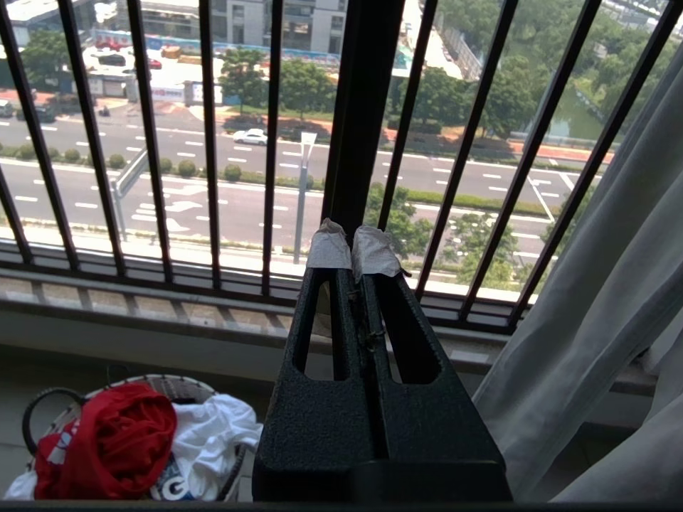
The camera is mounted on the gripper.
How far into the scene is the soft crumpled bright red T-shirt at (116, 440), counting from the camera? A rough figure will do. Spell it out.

seven hundred two millimetres

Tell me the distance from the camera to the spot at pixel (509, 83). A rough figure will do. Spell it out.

eight hundred twenty-seven millimetres

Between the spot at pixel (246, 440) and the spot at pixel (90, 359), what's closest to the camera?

the spot at pixel (246, 440)

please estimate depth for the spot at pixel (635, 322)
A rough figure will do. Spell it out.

three hundred one millimetres

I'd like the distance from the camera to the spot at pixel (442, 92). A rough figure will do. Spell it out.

eight hundred fifty-one millimetres

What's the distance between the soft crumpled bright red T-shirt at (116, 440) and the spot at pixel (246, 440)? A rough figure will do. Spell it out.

two hundred ten millimetres

